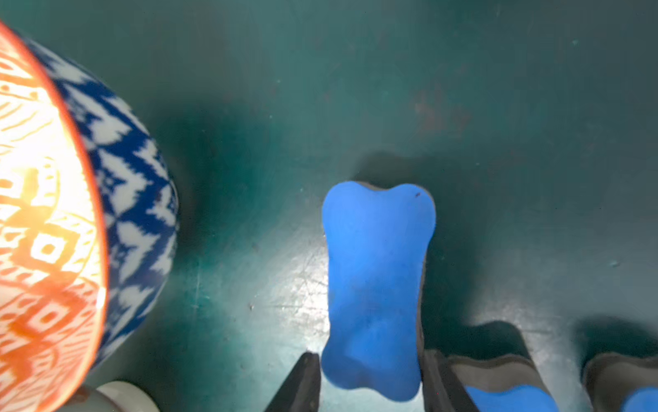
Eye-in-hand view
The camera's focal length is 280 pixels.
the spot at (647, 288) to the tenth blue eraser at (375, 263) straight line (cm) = 9.7
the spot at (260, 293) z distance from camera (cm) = 13.1
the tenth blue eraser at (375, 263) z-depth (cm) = 8.7
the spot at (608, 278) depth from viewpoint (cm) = 8.8
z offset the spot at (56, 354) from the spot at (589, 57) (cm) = 2.5
